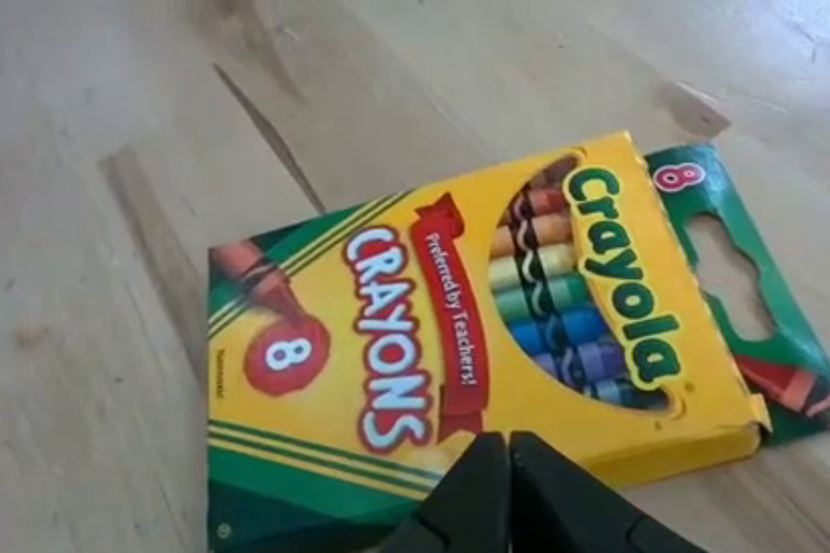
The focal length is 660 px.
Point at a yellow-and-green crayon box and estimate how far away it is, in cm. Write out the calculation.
Location: (475, 304)
Edge pixels: (209, 421), (699, 289)
Size in the image = sqrt((699 - 209)^2 + (421 - 289)^2) = 507 px
True size: about 9.4 cm
Distance from the camera = focal length * true size / size in the image = 660 * 9.4 / 507 = 12.2 cm
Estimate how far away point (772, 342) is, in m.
0.12
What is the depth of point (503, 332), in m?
0.12
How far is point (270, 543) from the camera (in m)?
0.11
